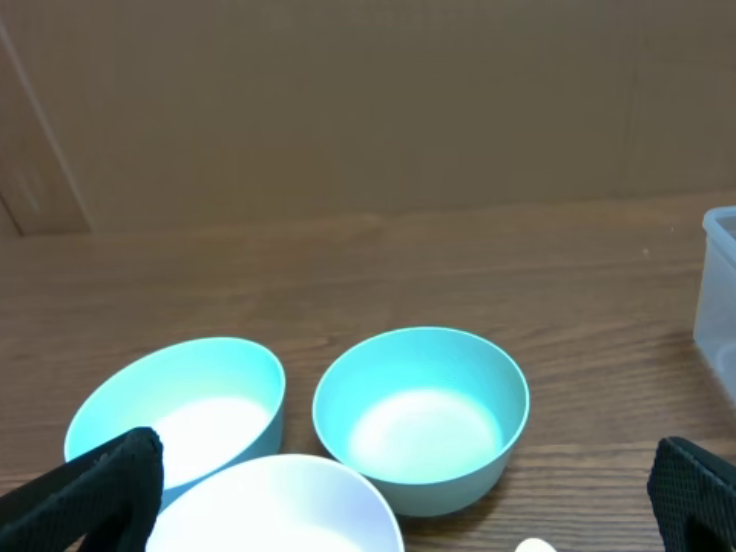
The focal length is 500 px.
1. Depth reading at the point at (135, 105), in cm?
57.8
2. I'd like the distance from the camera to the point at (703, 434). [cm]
27.7
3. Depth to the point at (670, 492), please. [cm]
8.4
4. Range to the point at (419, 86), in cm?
53.6
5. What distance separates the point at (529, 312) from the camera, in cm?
40.5
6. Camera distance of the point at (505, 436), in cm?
28.3
